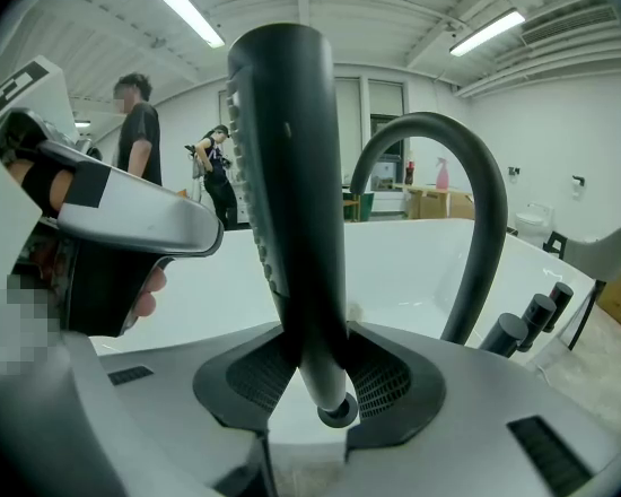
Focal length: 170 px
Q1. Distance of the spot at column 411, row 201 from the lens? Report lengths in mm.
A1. Approx. 2503 millimeters

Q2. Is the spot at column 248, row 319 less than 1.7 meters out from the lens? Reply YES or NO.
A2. YES

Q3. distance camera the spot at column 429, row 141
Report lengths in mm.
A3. Approx. 2259 millimeters

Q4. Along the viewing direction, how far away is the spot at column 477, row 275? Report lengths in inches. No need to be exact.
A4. Approx. 4 inches

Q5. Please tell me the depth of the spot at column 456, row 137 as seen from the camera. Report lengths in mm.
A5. Approx. 83 millimeters

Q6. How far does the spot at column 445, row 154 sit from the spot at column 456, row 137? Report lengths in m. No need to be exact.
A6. Approx. 3.60 meters

